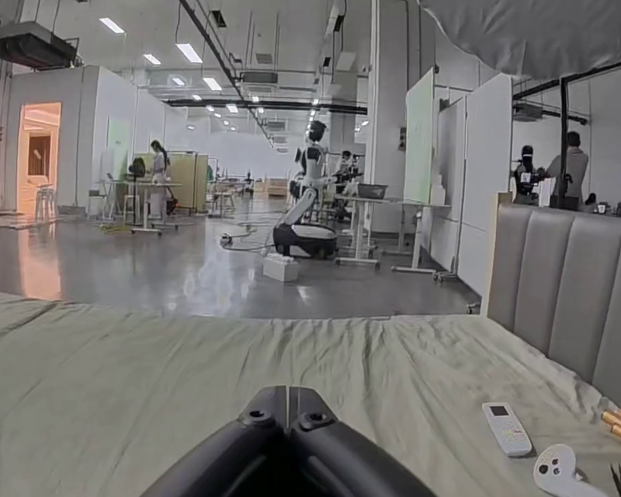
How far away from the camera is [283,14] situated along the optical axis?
21.514 feet

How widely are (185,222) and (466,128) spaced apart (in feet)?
15.44

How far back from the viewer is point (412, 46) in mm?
5531

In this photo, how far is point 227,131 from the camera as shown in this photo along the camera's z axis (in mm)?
7012

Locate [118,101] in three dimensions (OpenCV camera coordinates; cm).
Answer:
(-375.7, -285.1, 653.9)

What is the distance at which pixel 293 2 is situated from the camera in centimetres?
625.1

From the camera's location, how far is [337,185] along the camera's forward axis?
4.38 metres

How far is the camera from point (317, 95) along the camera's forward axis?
23.101 ft

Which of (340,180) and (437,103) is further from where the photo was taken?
(340,180)

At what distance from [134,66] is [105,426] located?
8.16 metres

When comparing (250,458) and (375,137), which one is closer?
(250,458)

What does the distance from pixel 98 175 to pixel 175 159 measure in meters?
1.47

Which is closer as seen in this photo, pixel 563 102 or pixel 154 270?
pixel 563 102

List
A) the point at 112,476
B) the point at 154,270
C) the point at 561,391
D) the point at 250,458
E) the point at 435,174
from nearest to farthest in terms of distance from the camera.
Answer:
the point at 250,458, the point at 112,476, the point at 561,391, the point at 154,270, the point at 435,174

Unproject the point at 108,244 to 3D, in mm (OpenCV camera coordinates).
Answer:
(-2513, -33, 4368)

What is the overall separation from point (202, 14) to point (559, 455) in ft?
26.28

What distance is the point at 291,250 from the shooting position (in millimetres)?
4219

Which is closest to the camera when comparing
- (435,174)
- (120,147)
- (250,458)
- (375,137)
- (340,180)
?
(250,458)

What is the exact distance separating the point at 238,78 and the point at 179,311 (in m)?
6.01

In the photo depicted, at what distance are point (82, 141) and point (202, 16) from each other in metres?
3.36

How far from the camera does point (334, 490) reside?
71 millimetres

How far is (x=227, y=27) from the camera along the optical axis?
6944mm

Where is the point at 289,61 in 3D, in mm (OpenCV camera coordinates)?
(-408, -3865, 7355)
